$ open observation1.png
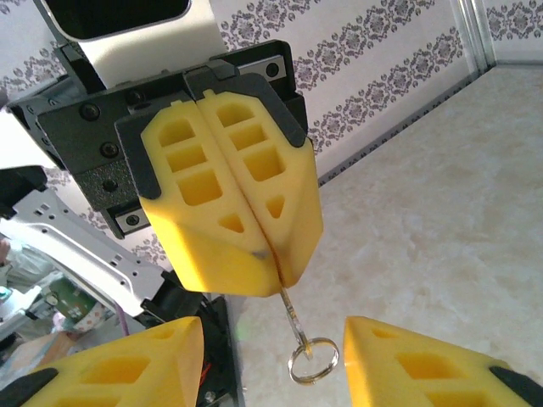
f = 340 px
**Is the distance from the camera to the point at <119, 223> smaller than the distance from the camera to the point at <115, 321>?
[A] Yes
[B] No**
[A]

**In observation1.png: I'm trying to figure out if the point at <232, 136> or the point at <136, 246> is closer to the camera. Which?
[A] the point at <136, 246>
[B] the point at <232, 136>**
[B]

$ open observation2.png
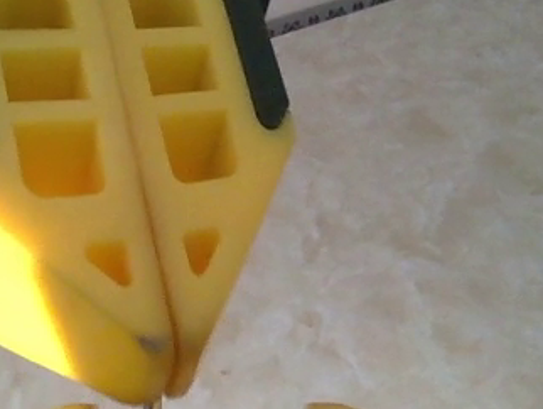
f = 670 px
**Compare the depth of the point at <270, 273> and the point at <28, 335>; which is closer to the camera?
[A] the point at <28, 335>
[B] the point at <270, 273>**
[A]

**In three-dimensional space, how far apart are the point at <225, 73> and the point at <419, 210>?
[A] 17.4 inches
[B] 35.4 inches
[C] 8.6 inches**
[A]

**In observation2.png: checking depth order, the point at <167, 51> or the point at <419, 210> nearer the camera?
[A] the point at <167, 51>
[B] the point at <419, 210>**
[A]

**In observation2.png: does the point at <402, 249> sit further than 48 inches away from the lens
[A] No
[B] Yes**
[A]

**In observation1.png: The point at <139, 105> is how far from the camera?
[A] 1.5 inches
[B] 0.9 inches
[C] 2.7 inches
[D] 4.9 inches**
[D]

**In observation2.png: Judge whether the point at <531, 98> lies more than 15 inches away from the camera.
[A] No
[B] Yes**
[B]

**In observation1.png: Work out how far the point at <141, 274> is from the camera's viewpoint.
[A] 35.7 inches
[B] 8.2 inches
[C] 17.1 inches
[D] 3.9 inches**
[C]

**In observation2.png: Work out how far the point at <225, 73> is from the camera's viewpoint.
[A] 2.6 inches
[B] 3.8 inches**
[B]

